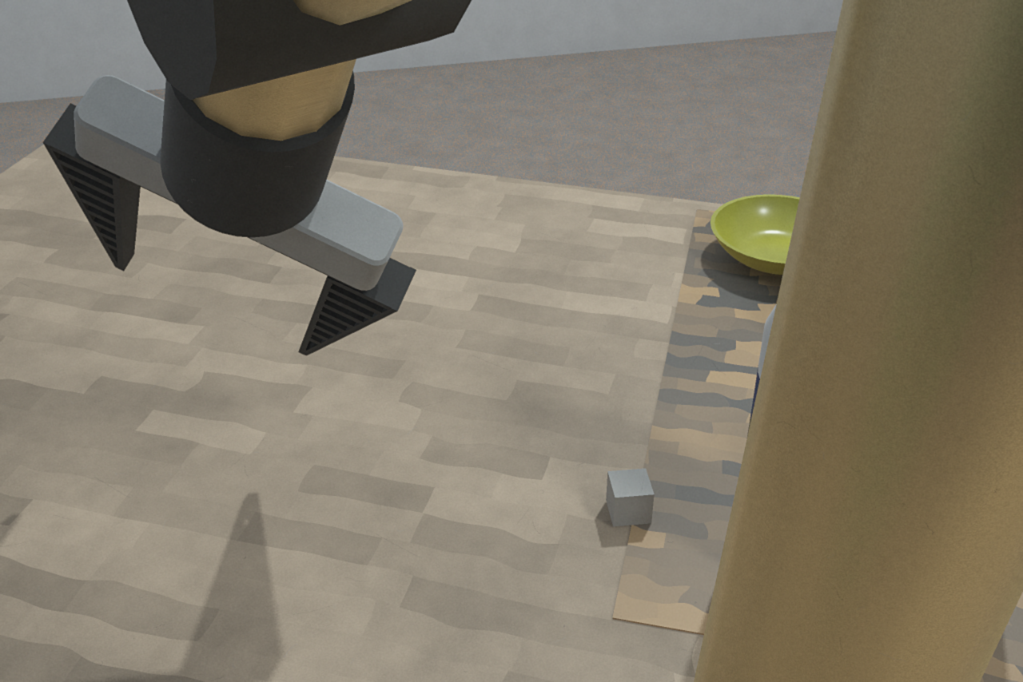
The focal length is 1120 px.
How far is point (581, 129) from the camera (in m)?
2.830
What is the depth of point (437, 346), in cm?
74.3
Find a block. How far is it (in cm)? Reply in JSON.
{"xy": [630, 497], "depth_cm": 59.1}
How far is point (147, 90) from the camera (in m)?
3.049
